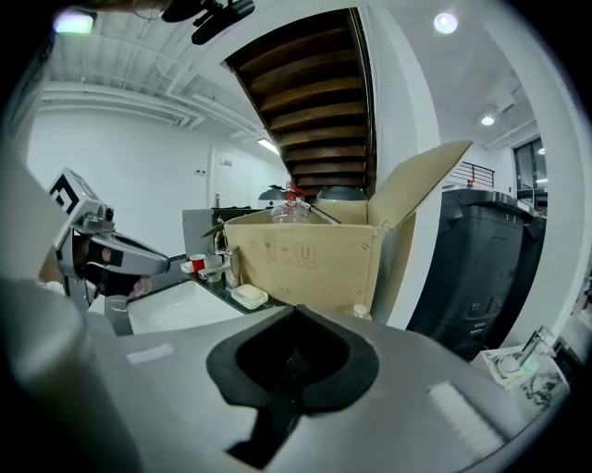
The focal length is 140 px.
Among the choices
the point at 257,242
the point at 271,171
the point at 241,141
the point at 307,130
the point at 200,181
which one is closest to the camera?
the point at 257,242

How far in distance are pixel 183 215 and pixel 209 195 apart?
5.429ft

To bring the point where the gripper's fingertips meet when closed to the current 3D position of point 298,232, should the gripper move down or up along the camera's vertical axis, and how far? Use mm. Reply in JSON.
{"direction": "up", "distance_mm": 60}

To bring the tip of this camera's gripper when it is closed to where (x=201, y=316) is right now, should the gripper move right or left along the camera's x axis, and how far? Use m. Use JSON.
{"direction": "left", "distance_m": 0.288}

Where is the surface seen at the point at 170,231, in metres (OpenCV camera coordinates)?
(-2.026, -0.060, 1.812)

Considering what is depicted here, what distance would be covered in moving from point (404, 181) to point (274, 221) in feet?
1.979

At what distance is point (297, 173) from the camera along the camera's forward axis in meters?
2.244

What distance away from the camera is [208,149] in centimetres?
208.1

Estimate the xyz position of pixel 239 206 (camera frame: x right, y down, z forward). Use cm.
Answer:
(-130.6, -66.0, 304.3)

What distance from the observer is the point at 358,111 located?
1109mm

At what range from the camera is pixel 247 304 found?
405 millimetres

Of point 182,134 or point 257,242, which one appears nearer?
point 257,242

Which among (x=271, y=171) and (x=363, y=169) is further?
(x=271, y=171)

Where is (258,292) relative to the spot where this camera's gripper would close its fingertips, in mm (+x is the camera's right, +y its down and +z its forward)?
(-127, 152, 362)

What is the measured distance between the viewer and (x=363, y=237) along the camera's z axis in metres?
0.270

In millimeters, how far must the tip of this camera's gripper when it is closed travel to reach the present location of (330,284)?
263

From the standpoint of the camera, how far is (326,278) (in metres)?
0.341

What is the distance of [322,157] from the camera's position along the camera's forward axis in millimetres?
1830

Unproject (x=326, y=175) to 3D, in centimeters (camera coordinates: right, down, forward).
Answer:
(52.3, -99.9, 222.0)

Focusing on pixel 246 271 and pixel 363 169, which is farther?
pixel 363 169

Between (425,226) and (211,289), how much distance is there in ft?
2.713

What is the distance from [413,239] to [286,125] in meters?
1.840

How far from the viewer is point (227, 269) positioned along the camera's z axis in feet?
1.485

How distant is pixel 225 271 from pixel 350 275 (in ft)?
1.304

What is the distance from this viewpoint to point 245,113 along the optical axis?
1.812 metres

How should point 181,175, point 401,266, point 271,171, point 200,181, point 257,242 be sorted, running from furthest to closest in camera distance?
point 271,171
point 200,181
point 181,175
point 401,266
point 257,242

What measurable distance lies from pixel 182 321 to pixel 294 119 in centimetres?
202.0
